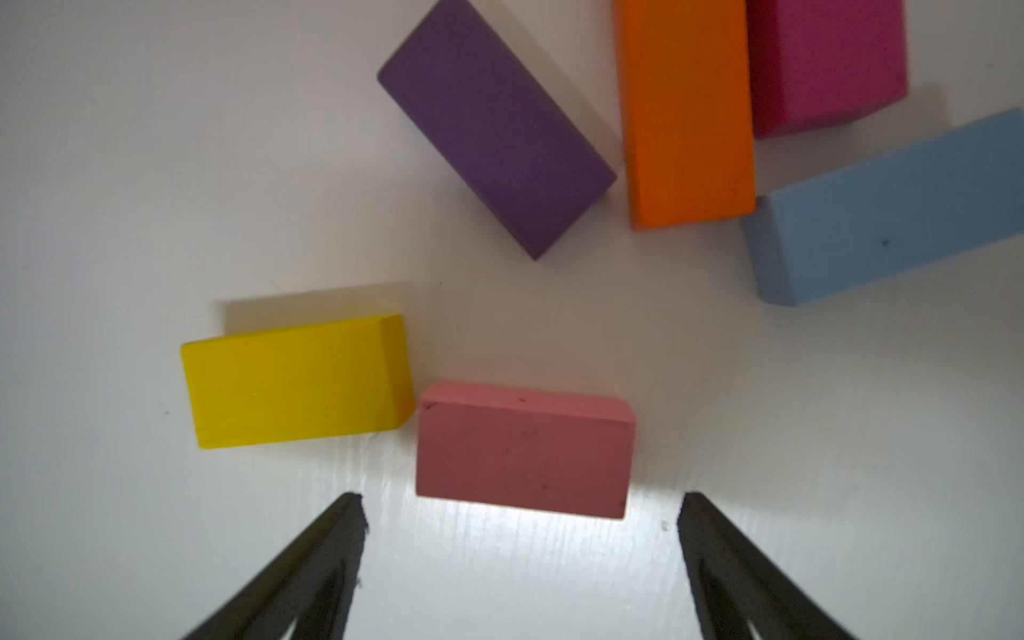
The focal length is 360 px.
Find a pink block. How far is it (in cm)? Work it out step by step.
Pixel: (523, 449)
Edges: (418, 437), (632, 460)
Apparent size = √((632 - 418)² + (460 - 437)²) = 215 px
Real size ≈ 6.0 cm
Depth = focal length · real size / apparent size = 360 · 6.0 / 215 = 10.0 cm
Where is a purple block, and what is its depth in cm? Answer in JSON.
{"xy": [496, 124], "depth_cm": 9.1}
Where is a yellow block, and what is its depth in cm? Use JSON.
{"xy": [294, 382], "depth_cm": 10.0}
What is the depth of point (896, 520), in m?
0.115
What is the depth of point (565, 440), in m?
0.100
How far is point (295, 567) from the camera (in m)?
0.071
